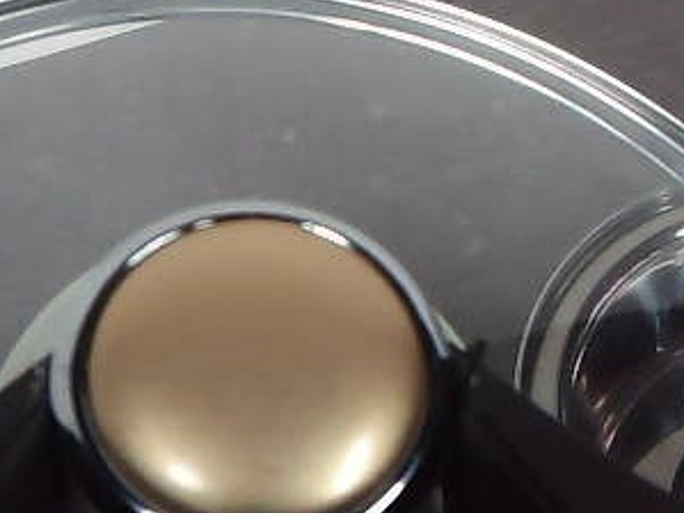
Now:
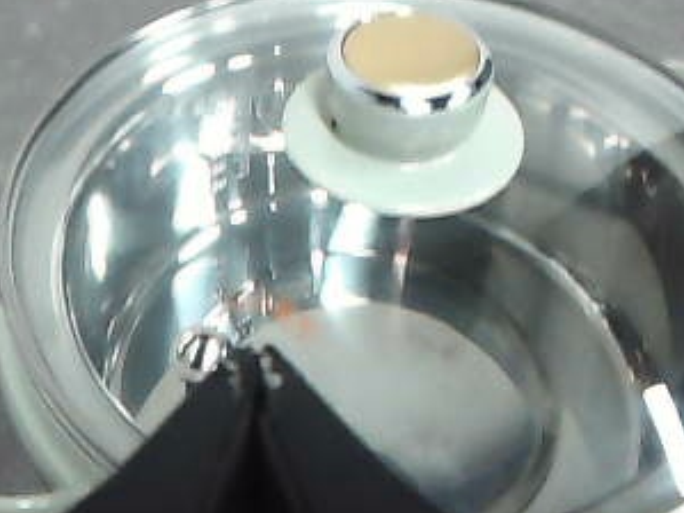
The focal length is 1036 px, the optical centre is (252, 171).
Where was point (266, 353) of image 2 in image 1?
on the gripper
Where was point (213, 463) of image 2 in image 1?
on the gripper
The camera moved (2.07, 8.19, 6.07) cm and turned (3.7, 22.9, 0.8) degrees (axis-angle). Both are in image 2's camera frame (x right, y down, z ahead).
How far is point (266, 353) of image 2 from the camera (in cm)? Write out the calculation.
In image 1: it moves with the camera, so can't triangulate
Estimated depth ≈ 13.3 cm
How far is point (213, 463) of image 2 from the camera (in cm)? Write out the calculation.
In image 1: it moves with the camera, so can't triangulate
Estimated depth ≈ 9.8 cm
